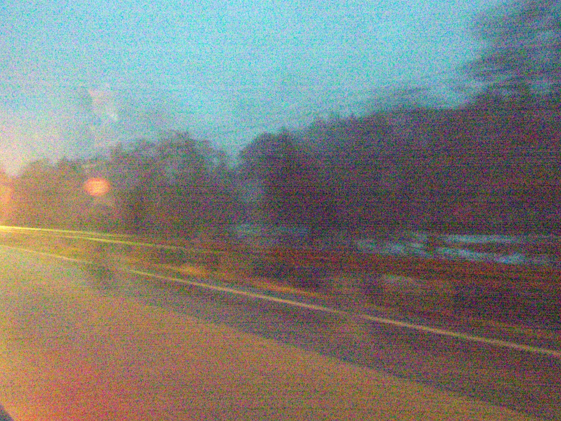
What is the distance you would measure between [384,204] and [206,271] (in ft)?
61.9

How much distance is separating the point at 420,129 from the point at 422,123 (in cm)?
420

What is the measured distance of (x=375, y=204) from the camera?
28540 millimetres

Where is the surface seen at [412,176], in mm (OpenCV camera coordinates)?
(8704, -2212, 25077)

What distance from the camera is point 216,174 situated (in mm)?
63438

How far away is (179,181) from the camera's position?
49.2 m

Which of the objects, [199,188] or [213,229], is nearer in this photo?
[213,229]

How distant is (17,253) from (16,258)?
1.60m

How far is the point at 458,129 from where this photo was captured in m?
24.3

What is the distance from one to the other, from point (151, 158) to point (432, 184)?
37.1 metres

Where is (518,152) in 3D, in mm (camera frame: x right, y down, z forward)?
(14905, -3538, 23745)

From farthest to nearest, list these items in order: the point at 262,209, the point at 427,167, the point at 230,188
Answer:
the point at 230,188, the point at 262,209, the point at 427,167

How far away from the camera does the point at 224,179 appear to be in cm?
5601

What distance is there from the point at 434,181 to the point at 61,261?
73.9 ft

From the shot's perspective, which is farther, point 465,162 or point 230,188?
point 230,188

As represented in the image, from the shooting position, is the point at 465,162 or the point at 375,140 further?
the point at 375,140

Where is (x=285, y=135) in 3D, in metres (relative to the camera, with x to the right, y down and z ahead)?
(0.46, -6.90, 35.64)

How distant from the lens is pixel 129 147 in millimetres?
50395

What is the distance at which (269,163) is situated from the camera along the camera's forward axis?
113ft

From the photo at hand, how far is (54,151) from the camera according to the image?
12559 millimetres

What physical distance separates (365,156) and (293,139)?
7448mm

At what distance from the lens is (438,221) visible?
27837mm

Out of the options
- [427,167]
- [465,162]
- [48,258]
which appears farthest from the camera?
[427,167]
